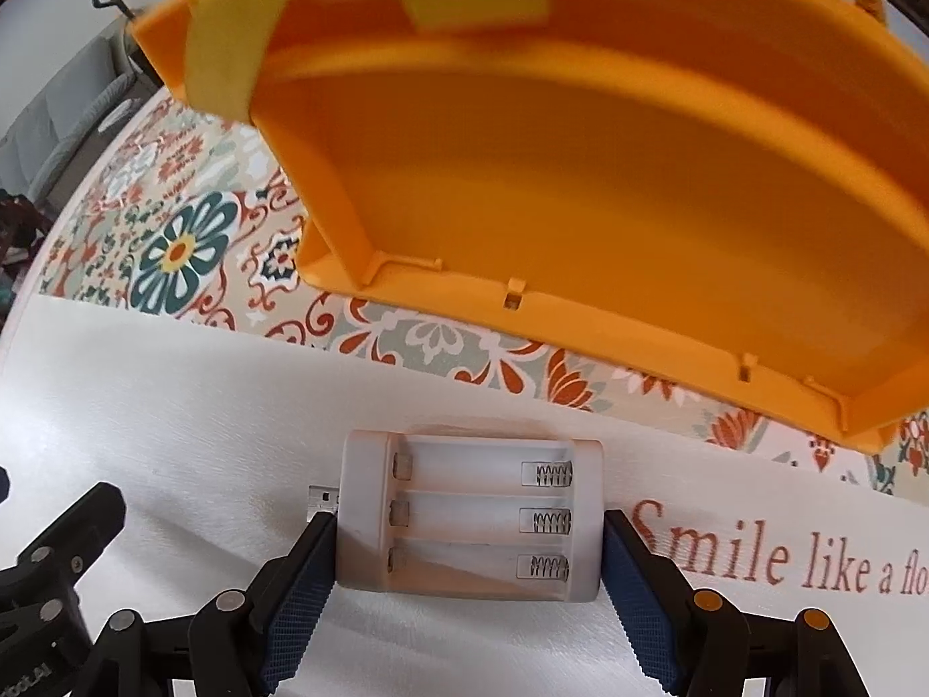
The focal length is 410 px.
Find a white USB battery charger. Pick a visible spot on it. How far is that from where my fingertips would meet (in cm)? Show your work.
Where the fingertips would meet: at (471, 524), depth ≈ 12.9 cm
White USB battery charger: at (437, 515), depth ≈ 11.3 cm
Forward = object depth - fingertip depth = 11.3 - 12.9 = -1.6 cm
Right of the fingertips ≈ -1.0 cm
Down from the fingertips ≈ -0.7 cm
Total distance = √(forward² + right² + down²) = √((-1.6)² + (-1.0)² + (-0.7)²) = 2.0 cm
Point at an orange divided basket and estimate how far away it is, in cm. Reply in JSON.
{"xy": [687, 167], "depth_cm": 7.1}
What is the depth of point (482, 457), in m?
0.118
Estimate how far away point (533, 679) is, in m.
0.127
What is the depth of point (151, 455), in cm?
16.5
